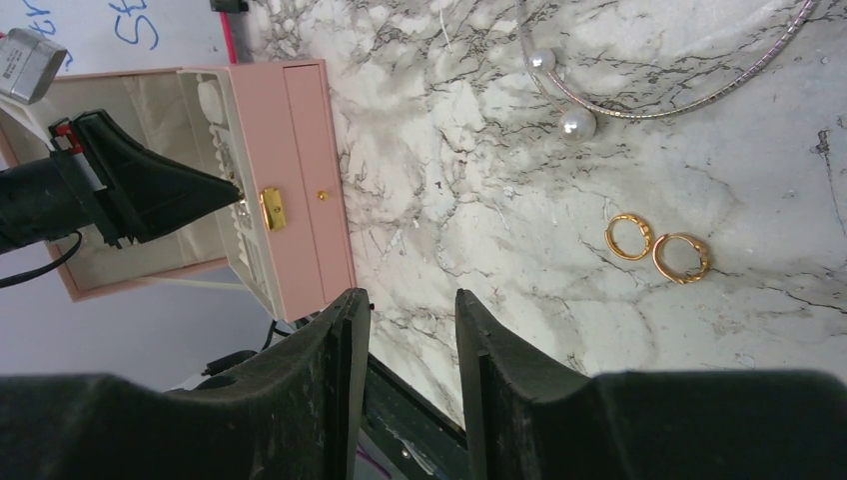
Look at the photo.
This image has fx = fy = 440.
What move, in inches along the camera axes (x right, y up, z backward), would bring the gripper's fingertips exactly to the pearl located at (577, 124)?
(2.7, 2.7, -1.2)
